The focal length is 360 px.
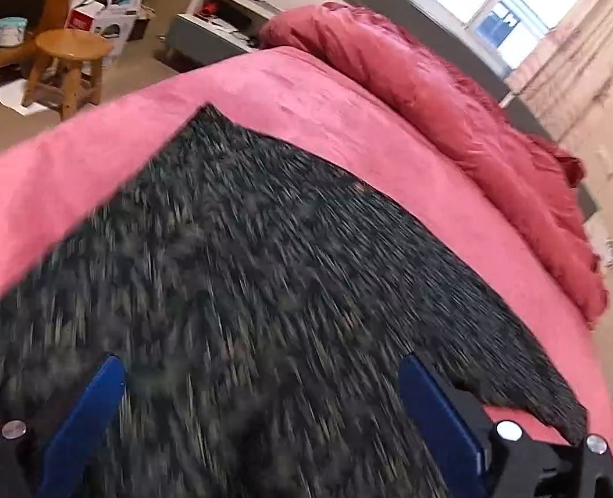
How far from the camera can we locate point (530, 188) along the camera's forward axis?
3.484 feet

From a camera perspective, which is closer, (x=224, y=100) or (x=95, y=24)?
(x=224, y=100)

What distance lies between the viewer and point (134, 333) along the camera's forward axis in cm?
14.6

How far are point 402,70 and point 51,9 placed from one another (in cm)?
106.8

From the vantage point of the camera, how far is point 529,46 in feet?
4.559

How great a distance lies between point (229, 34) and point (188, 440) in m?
1.544

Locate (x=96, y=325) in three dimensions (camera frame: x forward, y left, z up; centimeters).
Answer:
(13.8, 9.3, -3.4)

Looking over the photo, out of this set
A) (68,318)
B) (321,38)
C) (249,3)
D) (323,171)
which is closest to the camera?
(68,318)

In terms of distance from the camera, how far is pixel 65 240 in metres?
0.160

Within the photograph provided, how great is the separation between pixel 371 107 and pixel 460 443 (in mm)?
791

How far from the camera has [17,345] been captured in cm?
11.2

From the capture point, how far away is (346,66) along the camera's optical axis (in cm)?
86.4

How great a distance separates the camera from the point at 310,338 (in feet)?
0.653

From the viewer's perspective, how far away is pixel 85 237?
16.8 centimetres

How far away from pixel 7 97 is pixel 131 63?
60.8 centimetres

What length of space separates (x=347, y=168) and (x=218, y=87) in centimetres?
18.5

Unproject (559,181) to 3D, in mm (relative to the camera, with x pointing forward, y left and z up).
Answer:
(1358, -1201, 320)

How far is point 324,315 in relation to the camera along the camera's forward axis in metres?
0.216

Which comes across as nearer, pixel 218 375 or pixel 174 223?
pixel 218 375

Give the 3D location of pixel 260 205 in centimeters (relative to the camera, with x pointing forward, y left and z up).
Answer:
(25.5, 3.3, 3.2)

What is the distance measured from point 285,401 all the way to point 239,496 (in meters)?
0.054

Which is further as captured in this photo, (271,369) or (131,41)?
(131,41)

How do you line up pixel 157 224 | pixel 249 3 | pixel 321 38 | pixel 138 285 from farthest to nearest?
pixel 249 3 > pixel 321 38 > pixel 157 224 > pixel 138 285
